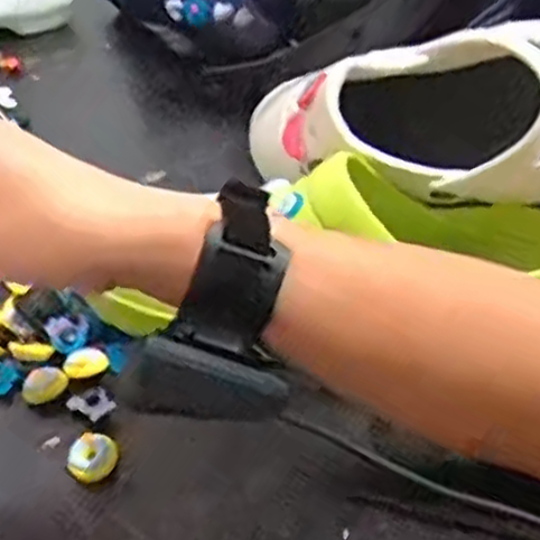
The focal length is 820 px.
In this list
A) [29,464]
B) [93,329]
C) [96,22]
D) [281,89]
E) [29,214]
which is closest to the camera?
[29,214]

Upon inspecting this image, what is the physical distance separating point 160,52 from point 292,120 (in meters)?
0.40

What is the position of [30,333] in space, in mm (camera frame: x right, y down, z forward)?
(-135, 36, 465)

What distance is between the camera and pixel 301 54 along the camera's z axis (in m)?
0.63

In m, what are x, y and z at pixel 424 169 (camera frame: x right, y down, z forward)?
(0.086, -0.056, 0.458)

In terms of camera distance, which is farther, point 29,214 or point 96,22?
point 96,22

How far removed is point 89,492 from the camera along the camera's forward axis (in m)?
0.39

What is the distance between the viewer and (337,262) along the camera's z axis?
0.34 meters

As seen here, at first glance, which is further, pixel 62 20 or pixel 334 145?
pixel 62 20

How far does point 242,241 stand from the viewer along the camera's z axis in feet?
1.09

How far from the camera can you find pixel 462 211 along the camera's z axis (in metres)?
0.48

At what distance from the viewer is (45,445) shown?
0.41 metres

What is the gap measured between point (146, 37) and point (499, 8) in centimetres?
47.7

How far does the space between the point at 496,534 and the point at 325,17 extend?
1.215 ft

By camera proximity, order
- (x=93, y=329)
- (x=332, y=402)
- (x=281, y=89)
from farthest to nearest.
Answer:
(x=281, y=89)
(x=93, y=329)
(x=332, y=402)

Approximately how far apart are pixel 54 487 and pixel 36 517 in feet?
0.06

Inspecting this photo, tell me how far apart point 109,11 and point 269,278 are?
2.160 ft

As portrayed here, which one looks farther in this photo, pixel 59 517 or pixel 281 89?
pixel 281 89

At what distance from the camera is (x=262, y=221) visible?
34.3 centimetres

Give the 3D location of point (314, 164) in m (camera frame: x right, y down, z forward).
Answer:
(0.028, -0.066, 0.517)

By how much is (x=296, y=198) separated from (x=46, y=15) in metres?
0.59

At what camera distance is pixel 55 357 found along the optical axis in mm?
454

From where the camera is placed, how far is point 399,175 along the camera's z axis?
46.7cm
